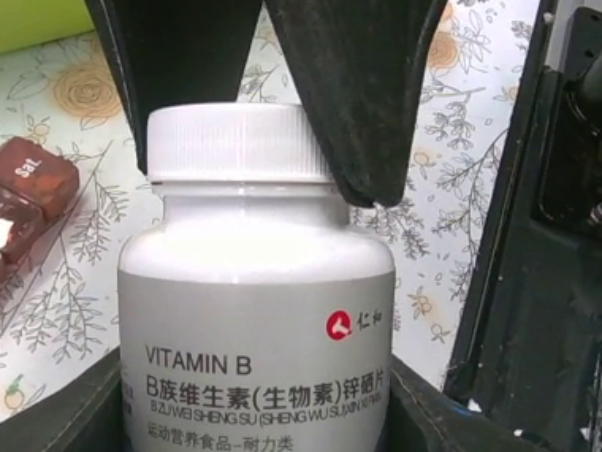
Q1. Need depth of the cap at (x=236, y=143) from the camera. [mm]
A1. 97 mm.

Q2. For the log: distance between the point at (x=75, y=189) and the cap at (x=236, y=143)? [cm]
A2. ~23.0 cm

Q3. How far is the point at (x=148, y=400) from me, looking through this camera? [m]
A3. It's about 0.097 m away.

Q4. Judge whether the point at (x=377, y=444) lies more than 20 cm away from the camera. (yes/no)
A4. no

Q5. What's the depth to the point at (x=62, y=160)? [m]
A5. Close to 0.298 m.

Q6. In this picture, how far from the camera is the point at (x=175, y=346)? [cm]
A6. About 9.3 cm.

